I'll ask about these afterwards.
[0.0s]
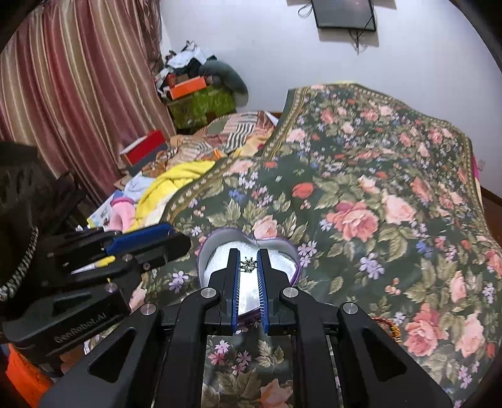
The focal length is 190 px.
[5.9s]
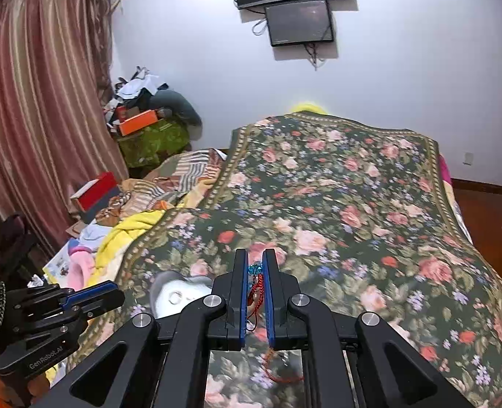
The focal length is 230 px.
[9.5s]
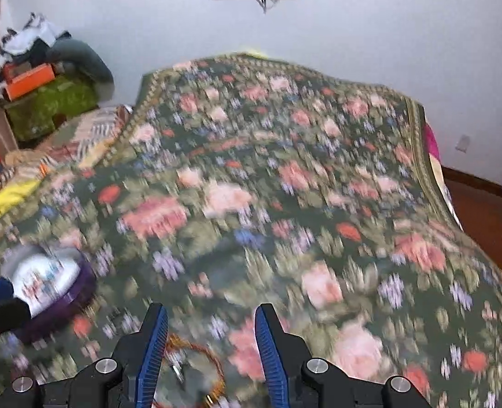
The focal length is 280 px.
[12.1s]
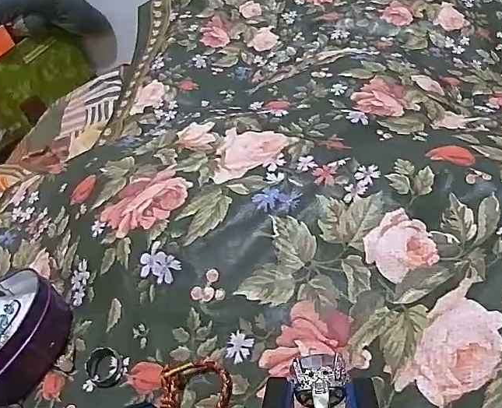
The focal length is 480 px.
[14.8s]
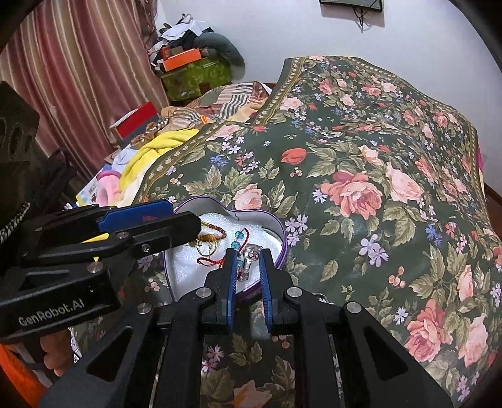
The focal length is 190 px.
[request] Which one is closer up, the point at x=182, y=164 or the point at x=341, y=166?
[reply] the point at x=341, y=166
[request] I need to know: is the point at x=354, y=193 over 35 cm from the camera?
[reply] no
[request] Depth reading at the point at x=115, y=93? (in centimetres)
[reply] around 113.4 cm
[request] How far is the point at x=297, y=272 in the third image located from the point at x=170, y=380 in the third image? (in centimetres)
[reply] around 12.8 cm
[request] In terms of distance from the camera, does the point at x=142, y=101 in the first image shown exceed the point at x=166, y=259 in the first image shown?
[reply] yes
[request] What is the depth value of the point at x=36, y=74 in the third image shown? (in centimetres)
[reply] around 105.0 cm
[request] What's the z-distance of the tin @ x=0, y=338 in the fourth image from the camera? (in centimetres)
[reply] around 24.7 cm
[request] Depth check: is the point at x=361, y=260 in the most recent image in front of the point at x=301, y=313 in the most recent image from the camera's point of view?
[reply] no
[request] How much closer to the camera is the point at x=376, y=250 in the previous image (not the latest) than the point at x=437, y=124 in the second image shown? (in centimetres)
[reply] 82.1 cm
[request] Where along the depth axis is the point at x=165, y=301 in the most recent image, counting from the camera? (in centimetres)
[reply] around 14.5 cm
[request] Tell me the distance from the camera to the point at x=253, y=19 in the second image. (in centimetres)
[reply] around 109.7 cm
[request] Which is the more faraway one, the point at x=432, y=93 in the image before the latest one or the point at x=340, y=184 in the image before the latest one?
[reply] the point at x=432, y=93 in the image before the latest one
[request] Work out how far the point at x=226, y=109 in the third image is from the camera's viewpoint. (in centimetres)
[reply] around 63.5 cm
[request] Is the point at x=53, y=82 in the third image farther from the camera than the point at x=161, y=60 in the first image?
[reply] no
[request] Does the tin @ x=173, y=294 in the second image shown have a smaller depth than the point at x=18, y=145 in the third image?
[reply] yes
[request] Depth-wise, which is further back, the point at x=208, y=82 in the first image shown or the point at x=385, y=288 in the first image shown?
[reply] the point at x=208, y=82 in the first image shown
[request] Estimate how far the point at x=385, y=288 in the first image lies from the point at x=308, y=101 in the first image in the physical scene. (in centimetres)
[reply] around 56.3 cm
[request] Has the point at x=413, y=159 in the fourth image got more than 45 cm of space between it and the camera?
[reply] no
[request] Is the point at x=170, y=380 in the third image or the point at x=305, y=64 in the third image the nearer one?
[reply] the point at x=170, y=380 in the third image
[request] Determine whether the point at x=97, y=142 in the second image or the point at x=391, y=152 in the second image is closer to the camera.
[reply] the point at x=391, y=152 in the second image
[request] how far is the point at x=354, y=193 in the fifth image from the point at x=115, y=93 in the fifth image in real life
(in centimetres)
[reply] around 178.0 cm
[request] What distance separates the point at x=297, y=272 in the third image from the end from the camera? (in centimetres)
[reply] around 21.9 cm
